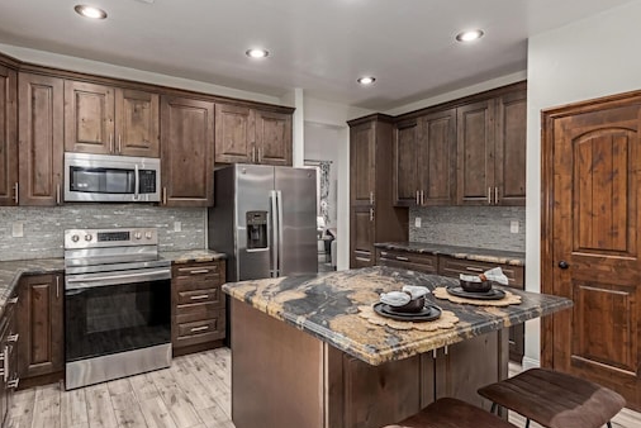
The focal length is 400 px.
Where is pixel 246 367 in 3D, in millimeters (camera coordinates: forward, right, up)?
(2030, -386, -792)

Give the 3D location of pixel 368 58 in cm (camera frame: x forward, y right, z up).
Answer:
(356, 42, 140)

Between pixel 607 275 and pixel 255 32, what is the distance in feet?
10.00

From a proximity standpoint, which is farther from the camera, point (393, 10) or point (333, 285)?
point (393, 10)

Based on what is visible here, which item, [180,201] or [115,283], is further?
[180,201]

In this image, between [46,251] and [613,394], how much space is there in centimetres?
397

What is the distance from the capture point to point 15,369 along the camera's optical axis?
101 inches

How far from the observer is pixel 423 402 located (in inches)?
71.5

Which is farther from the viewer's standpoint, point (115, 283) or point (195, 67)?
point (195, 67)

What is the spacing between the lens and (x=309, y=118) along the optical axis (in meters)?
4.93

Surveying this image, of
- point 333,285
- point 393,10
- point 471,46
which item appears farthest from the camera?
point 471,46

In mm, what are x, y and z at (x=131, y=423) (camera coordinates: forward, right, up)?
(2446, -1198, -1321)

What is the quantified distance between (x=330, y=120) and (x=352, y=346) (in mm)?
4177

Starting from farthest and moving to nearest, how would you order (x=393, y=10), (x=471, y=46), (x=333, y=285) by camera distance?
(x=471, y=46) → (x=393, y=10) → (x=333, y=285)

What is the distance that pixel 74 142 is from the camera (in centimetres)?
317

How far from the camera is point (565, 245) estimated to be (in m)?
3.04

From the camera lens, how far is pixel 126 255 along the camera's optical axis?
3.42m

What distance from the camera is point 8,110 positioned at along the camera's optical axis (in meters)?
2.84

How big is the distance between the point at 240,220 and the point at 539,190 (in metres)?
2.50

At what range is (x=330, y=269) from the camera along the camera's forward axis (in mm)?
7757

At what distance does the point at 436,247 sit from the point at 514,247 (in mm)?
762

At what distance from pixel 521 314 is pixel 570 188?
71.8 inches

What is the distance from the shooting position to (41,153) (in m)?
3.04
